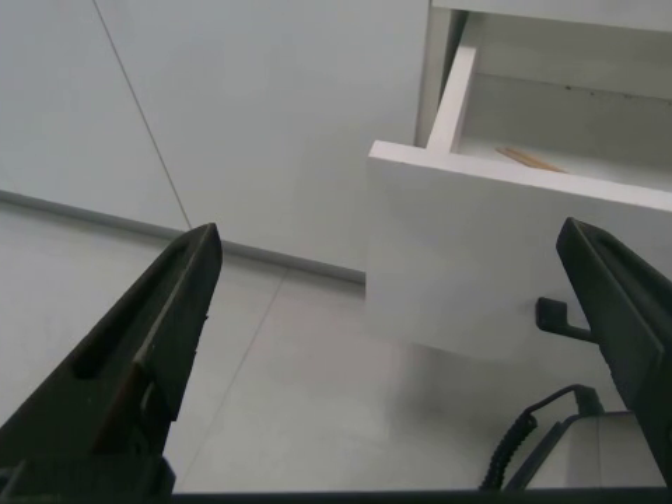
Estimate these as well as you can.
How far is it from the spot at pixel (353, 280) over to the drawer at (500, 238) (centimetres)? Digits only. 55.2
Which of these two is further from the camera: the drawer at (500, 238), the spot at pixel (388, 388)? spot at pixel (388, 388)
The spot at pixel (438, 179) closer than 60 cm to the lens? Yes
I need the depth offset of the spot at pixel (353, 280) relative to the spot at pixel (317, 79), please. [centimetres] Digits only. 32.9
Which is nearest the camera out of the spot at pixel (545, 104) and the spot at pixel (387, 363)? spot at pixel (545, 104)
